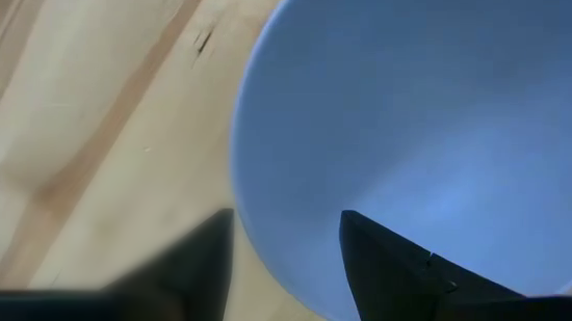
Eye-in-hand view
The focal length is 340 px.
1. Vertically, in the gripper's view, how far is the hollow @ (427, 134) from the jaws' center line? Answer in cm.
1.8 up
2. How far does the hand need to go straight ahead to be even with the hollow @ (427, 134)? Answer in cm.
5.0
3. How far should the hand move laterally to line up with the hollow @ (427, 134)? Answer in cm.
6.3 to the right
